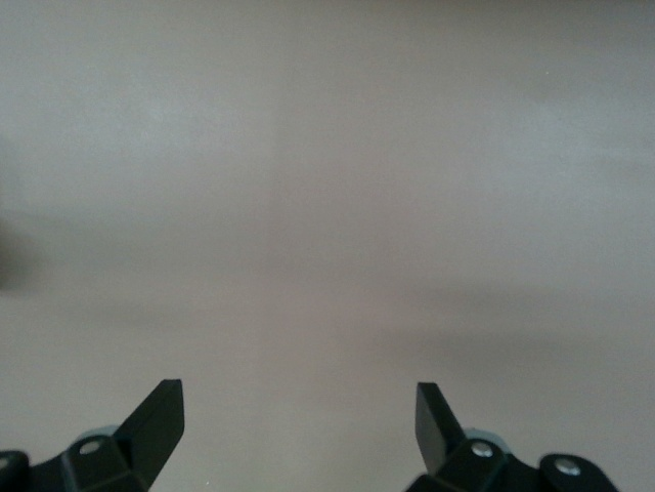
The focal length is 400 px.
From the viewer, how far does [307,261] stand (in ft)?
1.846

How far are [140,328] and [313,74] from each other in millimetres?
436

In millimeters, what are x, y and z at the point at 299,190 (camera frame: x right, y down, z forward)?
(-43, -79, 548)

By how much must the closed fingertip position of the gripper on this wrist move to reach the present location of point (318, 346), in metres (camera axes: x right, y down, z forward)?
(-0.006, 0.086, 0.418)

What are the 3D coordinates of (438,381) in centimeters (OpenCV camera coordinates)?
(16.2, 20.1, 59.0)

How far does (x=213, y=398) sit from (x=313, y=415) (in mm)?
154

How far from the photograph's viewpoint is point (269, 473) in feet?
2.014

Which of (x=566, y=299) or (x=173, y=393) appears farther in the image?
(x=566, y=299)

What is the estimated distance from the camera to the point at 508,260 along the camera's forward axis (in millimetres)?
562

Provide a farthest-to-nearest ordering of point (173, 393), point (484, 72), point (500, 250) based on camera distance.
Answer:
point (500, 250) > point (484, 72) > point (173, 393)

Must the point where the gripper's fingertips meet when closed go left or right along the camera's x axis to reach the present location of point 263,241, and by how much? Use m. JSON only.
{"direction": "left", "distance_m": 0.083}

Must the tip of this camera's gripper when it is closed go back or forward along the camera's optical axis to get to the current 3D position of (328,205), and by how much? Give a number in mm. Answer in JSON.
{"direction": "forward", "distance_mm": 387}

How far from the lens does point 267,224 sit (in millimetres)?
555

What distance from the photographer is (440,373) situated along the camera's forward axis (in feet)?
1.930

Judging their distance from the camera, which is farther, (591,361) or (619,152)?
(591,361)

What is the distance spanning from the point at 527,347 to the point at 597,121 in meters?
0.331

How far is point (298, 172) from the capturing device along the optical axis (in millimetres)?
544

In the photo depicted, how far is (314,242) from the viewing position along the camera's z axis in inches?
21.99

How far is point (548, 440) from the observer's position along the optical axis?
0.604 meters

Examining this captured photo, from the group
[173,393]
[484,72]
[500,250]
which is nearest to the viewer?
[173,393]

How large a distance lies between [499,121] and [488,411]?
1.392 ft

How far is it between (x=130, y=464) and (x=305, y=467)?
0.571m

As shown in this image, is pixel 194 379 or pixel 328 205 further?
pixel 194 379

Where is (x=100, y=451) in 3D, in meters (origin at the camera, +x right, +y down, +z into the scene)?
(-0.062, 0.055, 0.106)

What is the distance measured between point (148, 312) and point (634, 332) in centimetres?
71.2

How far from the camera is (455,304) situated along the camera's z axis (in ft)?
1.877

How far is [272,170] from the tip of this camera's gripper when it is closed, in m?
0.420
